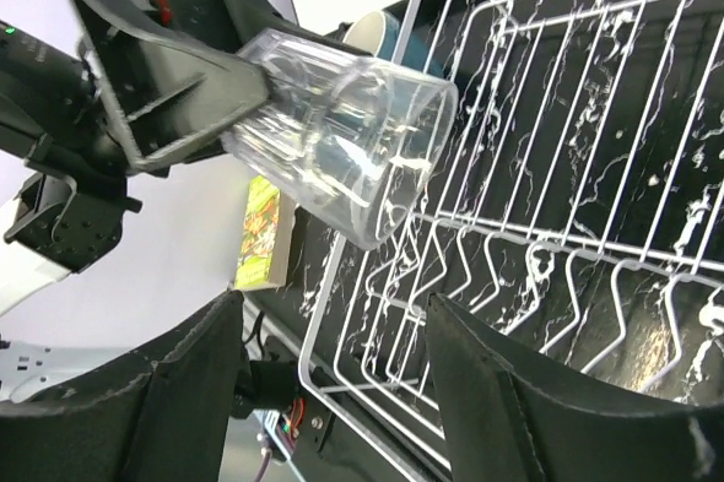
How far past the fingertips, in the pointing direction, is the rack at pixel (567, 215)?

Along the tool axis, the rack at pixel (567, 215) sits beyond the tool tip by 0.184 m.

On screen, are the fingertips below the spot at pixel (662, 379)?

No.

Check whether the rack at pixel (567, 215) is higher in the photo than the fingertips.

Yes.

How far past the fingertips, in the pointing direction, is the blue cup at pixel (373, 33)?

Along the tool axis, the blue cup at pixel (373, 33) sits beyond the tool tip by 0.419 m.

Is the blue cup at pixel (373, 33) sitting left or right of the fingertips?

The lateral correction needed for the blue cup at pixel (373, 33) is to the right.

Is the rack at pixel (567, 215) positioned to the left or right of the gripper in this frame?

Relative to the end effector, the rack at pixel (567, 215) falls on the right.

